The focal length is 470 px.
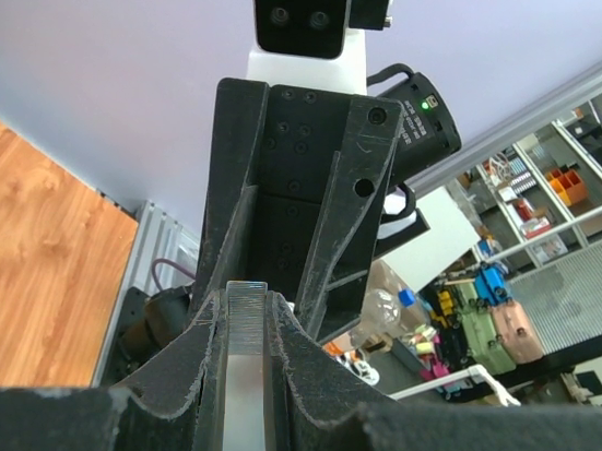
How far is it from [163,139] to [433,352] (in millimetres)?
3637

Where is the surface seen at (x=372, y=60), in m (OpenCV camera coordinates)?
(0.099, -0.235, 0.695)

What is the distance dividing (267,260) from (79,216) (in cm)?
59.2

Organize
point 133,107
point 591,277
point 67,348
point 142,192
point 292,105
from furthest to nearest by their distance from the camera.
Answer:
1. point 591,277
2. point 142,192
3. point 133,107
4. point 67,348
5. point 292,105

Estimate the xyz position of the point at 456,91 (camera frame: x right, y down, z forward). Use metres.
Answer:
(0.228, -0.200, 0.738)

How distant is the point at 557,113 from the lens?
75.3cm

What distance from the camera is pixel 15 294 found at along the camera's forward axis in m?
0.556

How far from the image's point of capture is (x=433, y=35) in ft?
2.230

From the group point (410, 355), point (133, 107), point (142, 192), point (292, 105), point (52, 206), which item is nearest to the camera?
point (292, 105)

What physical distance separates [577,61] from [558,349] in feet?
13.101

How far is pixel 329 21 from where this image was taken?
0.214 meters

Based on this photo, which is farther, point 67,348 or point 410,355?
point 410,355

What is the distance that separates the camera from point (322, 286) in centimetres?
17.1

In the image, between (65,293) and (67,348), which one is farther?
(65,293)

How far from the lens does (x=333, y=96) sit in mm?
213

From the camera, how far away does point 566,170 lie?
4593 millimetres

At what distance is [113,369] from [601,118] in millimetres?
5300

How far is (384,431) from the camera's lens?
3.4 cm

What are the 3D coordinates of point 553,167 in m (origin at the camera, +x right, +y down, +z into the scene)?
(2.385, -0.546, 4.781)

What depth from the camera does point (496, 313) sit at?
415.9cm

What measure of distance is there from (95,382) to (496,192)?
15.269 ft

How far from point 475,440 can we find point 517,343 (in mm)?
4475

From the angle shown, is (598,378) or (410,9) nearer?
(410,9)
